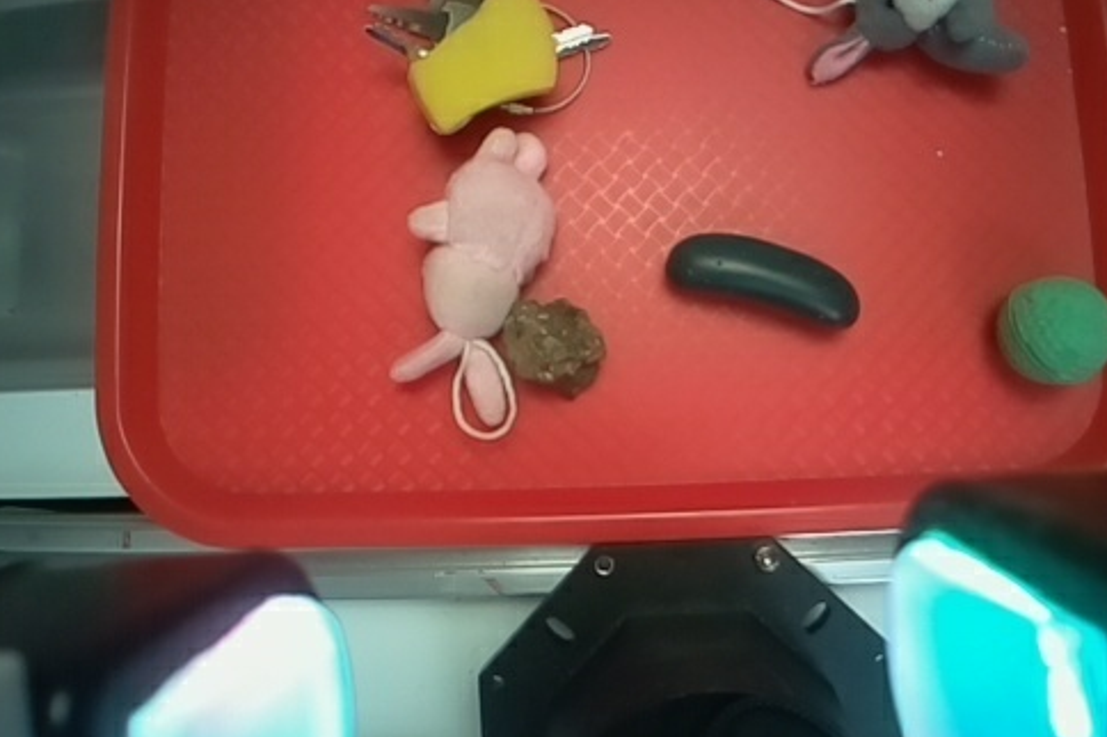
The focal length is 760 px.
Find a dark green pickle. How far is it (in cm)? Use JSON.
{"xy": [760, 280], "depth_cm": 28.3}
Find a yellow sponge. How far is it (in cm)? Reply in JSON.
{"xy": [483, 53], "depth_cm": 27.9}
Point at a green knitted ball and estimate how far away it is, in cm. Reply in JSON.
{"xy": [1057, 330], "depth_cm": 27.7}
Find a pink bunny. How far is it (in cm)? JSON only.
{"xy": [483, 250], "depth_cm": 27.4}
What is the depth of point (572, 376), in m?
0.285
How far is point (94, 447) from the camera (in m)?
0.300
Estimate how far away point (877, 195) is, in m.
0.305
